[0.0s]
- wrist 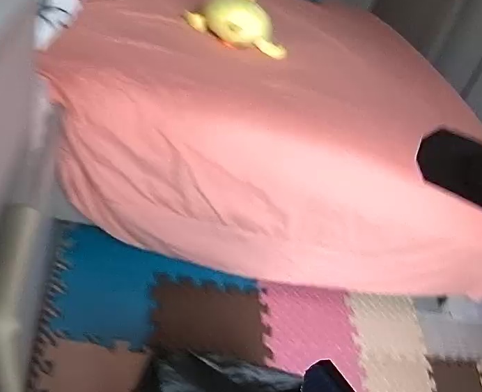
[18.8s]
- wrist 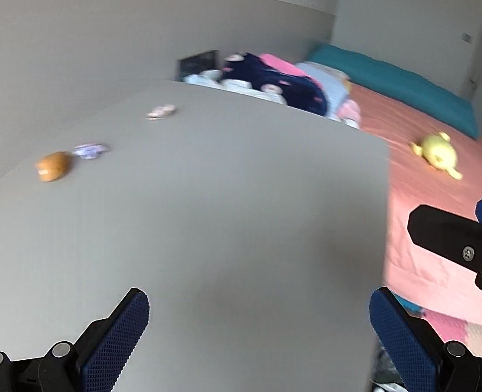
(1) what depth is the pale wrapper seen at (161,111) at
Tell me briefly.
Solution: Depth: 40.5 cm.
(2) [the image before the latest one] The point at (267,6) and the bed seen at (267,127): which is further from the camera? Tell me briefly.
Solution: The point at (267,6) is more distant.
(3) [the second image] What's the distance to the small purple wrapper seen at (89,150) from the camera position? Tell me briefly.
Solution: 31.0 cm, roughly.
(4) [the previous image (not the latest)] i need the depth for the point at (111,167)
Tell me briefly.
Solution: 81.5 cm or so.
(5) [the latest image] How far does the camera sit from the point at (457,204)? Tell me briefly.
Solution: Maybe 78.4 cm.
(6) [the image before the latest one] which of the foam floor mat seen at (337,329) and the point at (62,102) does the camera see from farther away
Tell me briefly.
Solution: Farther: the foam floor mat seen at (337,329)
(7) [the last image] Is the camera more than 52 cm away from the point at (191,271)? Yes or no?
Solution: No
